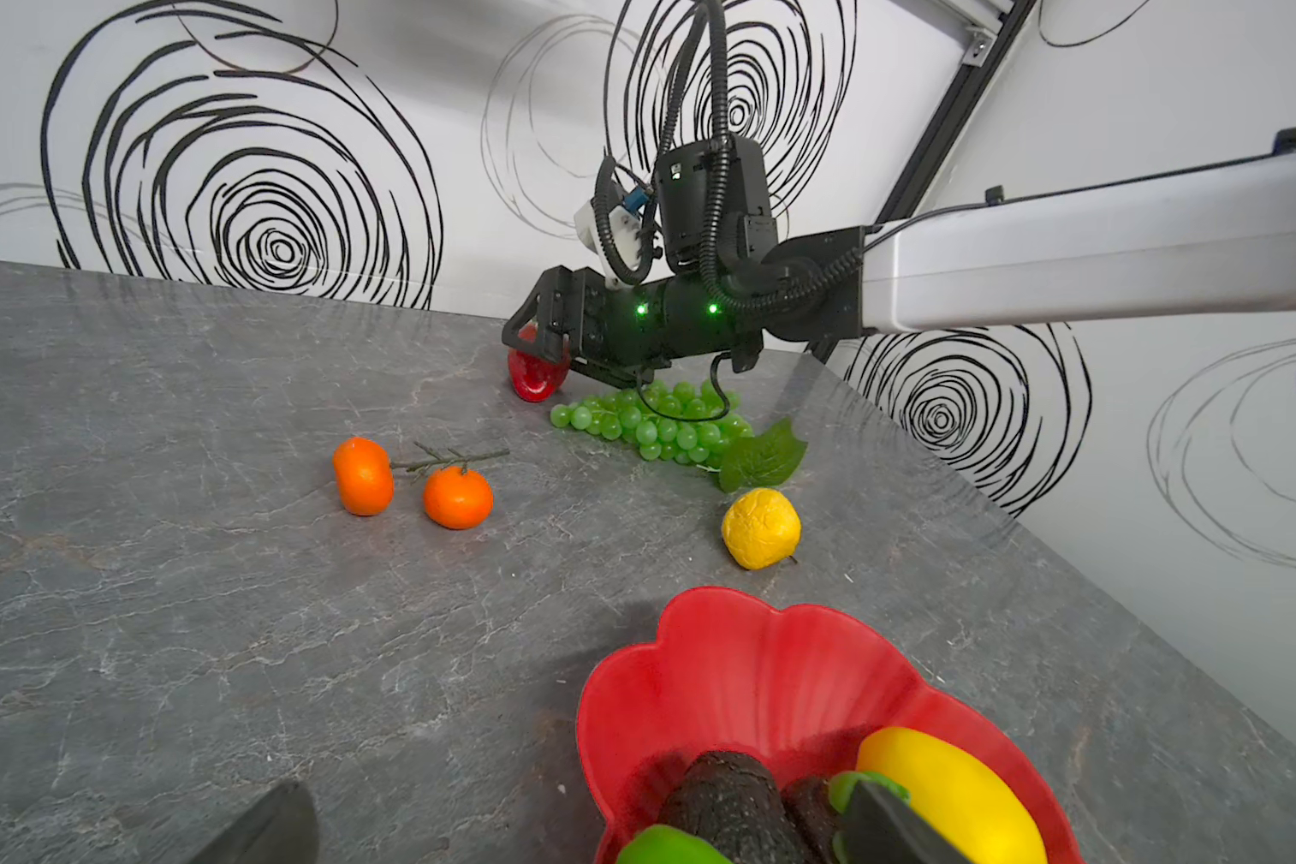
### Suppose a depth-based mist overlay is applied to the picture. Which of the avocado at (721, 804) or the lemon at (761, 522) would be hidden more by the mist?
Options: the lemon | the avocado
the lemon

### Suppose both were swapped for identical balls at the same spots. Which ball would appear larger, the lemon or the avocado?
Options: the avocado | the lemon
the avocado

